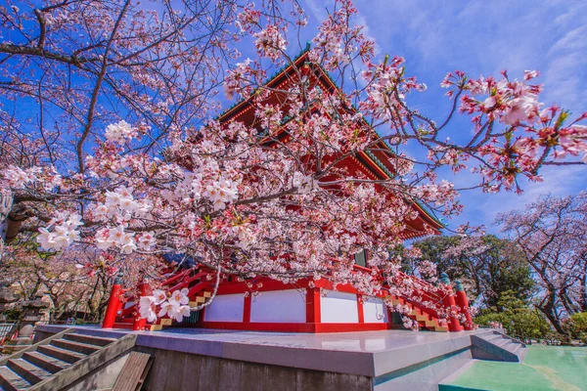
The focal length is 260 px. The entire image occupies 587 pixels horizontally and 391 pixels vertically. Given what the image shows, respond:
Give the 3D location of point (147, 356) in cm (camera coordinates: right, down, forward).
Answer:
(-272, 300, 493)

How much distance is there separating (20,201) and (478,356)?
9.68 metres

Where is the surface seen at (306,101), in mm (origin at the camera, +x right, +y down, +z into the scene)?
(163, -1165, 3266)

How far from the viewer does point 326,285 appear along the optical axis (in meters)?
6.77

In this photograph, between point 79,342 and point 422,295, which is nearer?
point 79,342

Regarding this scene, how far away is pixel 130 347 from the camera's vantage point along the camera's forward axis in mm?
5281

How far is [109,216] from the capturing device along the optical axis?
2824mm

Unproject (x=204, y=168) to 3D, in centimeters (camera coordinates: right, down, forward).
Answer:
(-103, -31, 308)

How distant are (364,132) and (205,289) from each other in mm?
6976

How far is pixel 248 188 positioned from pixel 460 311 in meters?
7.34

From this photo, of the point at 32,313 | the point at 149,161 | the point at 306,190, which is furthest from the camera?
the point at 32,313

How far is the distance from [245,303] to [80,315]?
969 inches

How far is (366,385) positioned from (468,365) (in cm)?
423

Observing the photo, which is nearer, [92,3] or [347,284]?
[92,3]

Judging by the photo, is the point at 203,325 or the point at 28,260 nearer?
the point at 203,325

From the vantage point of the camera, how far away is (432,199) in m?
4.04

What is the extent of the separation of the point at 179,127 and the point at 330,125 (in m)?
2.89

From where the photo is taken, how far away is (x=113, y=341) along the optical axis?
5.18 meters

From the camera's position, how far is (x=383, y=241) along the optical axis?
253 inches

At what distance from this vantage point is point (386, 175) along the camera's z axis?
8.28 meters

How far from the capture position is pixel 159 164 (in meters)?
3.76

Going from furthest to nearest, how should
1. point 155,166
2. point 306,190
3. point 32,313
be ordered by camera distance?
point 32,313 → point 155,166 → point 306,190

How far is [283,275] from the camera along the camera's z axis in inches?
217
